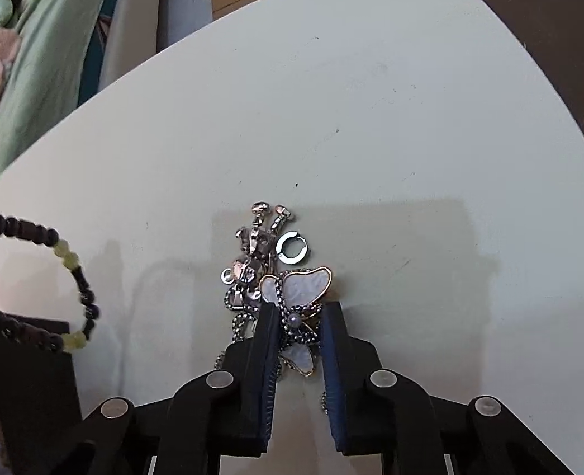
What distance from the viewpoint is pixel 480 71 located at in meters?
0.127

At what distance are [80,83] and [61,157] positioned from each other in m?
0.363

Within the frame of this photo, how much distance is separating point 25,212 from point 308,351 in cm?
25.6

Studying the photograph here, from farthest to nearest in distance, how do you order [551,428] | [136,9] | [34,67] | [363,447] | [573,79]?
1. [136,9]
2. [573,79]
3. [34,67]
4. [551,428]
5. [363,447]

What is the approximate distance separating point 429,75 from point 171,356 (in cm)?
17.6

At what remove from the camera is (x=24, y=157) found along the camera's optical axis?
9.82 inches

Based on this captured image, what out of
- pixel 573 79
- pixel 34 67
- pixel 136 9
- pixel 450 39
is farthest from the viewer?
pixel 136 9

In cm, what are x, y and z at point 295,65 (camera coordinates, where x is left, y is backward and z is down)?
(-0.2, -16.3, -8.9)

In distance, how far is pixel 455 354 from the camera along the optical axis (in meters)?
0.109

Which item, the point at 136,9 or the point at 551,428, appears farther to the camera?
the point at 136,9

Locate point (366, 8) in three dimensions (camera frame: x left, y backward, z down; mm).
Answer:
(-41, -158, -127)

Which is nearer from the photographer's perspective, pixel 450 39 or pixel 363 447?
pixel 363 447

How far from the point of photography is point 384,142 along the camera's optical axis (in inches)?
5.40

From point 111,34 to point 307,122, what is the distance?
28.10 inches

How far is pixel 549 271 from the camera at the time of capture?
0.101 meters

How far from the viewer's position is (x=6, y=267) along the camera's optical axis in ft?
0.718

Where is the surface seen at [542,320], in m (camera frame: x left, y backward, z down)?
(-0.091, -0.099, 0.031)

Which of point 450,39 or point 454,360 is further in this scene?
point 450,39

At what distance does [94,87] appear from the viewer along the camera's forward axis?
505 mm

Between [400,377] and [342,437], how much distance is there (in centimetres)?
2.2

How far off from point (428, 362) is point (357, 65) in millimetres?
135

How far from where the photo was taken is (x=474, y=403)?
67mm

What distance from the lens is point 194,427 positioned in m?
0.063
